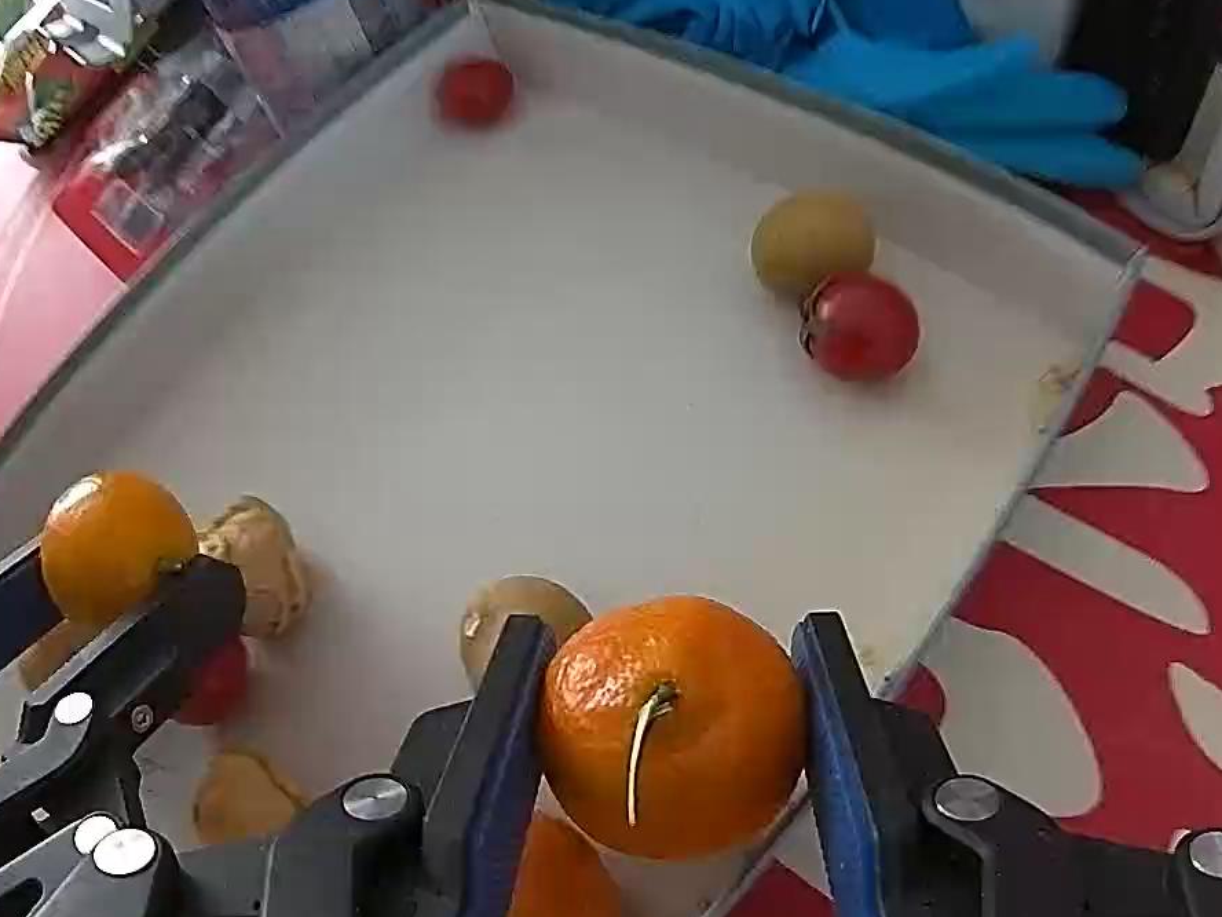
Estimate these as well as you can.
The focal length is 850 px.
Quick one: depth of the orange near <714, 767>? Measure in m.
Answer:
0.092 m
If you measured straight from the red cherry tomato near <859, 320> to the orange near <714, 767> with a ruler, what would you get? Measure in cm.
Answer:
10.3 cm
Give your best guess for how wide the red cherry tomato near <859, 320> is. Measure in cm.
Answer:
2.4 cm
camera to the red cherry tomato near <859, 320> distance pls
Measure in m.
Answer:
0.169 m
